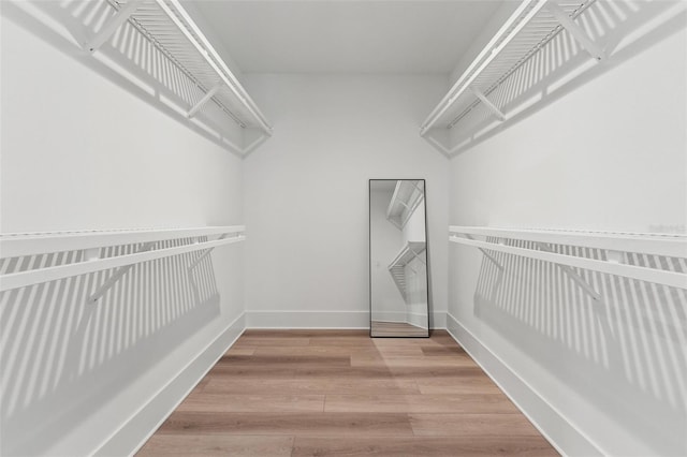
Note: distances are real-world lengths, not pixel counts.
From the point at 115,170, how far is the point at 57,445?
0.97m

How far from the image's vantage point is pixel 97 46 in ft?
4.27

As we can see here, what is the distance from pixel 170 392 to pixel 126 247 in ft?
2.86

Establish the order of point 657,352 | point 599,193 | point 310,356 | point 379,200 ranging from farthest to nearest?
point 379,200
point 310,356
point 599,193
point 657,352

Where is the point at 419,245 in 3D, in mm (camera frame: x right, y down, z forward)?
(697, 153, 3408)

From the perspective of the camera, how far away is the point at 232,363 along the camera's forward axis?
2605mm

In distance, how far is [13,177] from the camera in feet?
3.36

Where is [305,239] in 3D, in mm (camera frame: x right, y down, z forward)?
(-353, 105, 3434)

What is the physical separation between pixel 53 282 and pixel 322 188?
7.99 ft

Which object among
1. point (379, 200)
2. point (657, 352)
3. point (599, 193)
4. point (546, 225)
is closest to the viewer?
point (657, 352)

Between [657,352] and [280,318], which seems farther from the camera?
[280,318]

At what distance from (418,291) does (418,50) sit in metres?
2.02

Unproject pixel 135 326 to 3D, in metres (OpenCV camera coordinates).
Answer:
(-0.91, 0.43, 1.62)

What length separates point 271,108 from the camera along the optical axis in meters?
3.40

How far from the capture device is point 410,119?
11.2 ft

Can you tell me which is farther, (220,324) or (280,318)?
(280,318)

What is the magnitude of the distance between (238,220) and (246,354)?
3.74ft

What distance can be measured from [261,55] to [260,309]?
7.25 feet

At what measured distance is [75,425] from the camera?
49.4 inches

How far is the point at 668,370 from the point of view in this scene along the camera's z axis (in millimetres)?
1098

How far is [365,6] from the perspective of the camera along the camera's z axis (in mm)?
2352

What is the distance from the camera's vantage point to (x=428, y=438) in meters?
1.71
